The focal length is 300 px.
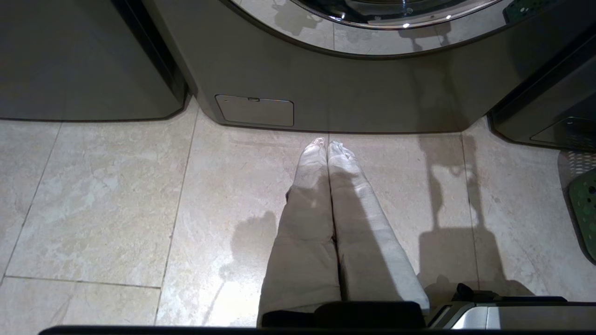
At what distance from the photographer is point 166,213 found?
688 mm

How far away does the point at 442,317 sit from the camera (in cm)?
41.5

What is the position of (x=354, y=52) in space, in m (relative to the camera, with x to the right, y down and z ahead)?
(0.084, -0.174, 0.465)

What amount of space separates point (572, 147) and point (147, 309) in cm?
101.1

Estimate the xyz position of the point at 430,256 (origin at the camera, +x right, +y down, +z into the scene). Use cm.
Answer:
(28.0, 18.8, 65.4)

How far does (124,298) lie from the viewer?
2.077 feet

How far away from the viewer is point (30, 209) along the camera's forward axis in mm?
695

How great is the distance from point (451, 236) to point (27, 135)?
1018mm

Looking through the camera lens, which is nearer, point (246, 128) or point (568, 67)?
point (568, 67)

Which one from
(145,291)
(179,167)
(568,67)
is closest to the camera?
(568,67)

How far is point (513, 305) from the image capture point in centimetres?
39.7

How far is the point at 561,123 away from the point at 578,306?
16.12 inches

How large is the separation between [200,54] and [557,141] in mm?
786

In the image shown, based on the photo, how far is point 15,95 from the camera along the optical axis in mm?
640

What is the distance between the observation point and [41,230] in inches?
26.88

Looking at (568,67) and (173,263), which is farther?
(173,263)

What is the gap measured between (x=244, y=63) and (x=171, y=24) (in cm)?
12.0

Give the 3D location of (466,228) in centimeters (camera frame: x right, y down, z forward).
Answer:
(37.1, 13.3, 67.6)

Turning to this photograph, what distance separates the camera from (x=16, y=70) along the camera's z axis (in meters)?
0.566

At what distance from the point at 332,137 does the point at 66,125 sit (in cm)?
64.9

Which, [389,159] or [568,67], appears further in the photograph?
[389,159]

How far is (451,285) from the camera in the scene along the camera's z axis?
633 mm

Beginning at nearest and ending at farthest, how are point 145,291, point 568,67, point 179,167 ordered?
point 568,67 < point 145,291 < point 179,167
